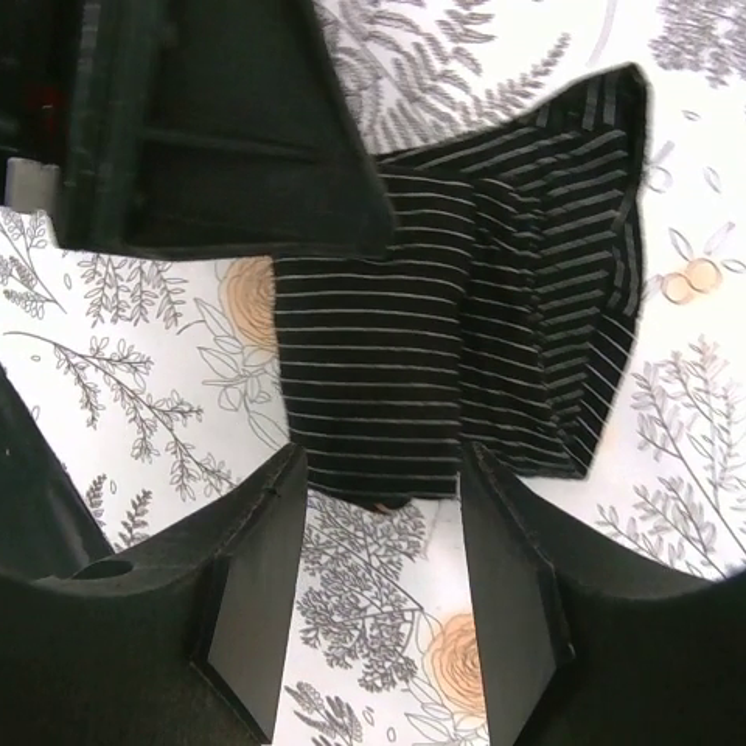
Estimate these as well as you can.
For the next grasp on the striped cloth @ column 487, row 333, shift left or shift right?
From the hand's current position, the striped cloth @ column 487, row 333 is to the right.
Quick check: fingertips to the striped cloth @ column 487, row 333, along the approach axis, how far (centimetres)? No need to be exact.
The along-axis distance from the fingertips to the striped cloth @ column 487, row 333 works out to 4 centimetres.
